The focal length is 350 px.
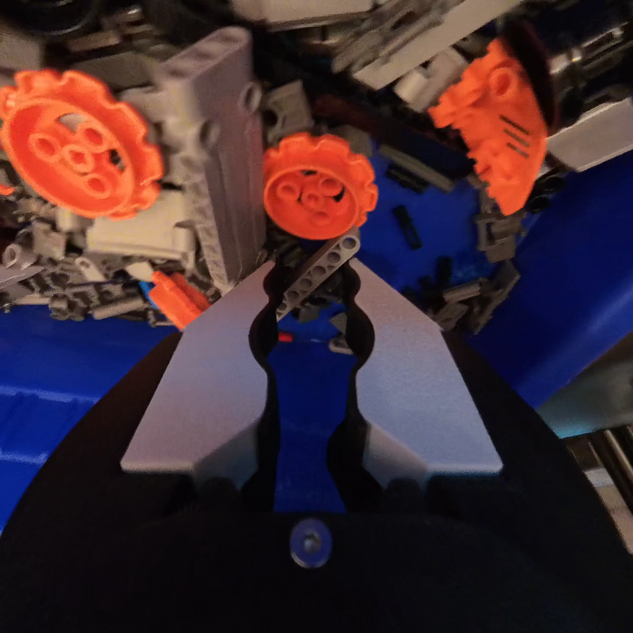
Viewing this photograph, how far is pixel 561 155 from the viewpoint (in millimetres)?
97

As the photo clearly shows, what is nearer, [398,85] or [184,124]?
[184,124]

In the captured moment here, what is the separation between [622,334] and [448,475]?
0.095m

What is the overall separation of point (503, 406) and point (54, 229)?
16.2cm

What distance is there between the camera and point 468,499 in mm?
60

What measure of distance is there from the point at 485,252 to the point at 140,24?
0.467ft

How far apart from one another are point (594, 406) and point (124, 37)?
26.8 centimetres

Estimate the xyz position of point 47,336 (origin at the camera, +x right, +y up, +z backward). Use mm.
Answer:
(-133, -9, -173)

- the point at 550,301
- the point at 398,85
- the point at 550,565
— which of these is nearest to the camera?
the point at 550,565

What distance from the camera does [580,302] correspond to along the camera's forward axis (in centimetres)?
11.9

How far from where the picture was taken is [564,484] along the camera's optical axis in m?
0.062

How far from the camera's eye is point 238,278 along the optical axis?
0.401 feet

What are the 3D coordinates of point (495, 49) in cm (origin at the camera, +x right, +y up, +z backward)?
(4.4, 6.6, -8.4)

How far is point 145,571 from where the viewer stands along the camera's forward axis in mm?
48

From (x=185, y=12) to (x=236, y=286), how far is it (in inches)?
2.72

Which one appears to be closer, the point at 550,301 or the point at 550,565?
the point at 550,565

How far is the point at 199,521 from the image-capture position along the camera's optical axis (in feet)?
0.175

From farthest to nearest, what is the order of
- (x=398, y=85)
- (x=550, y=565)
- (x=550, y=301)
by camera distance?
1. (x=550, y=301)
2. (x=398, y=85)
3. (x=550, y=565)

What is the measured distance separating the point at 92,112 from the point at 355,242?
0.269 ft

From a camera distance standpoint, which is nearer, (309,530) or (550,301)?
(309,530)

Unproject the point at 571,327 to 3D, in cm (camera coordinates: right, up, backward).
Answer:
(8.7, -0.3, -12.2)

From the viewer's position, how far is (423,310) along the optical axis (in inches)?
6.79

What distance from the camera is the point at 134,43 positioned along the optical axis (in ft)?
0.291
